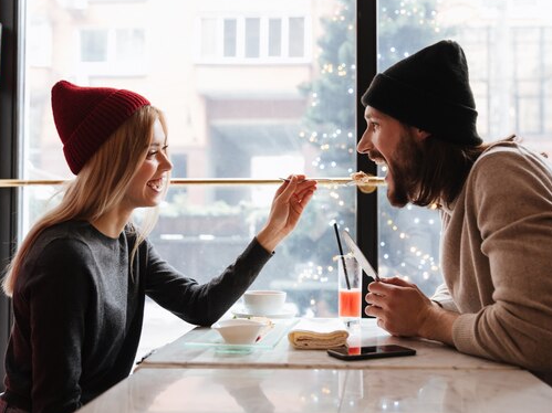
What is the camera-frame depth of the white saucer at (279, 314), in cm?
165.0
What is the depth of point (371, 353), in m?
1.204
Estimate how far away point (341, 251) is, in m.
1.636
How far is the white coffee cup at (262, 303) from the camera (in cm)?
164.8
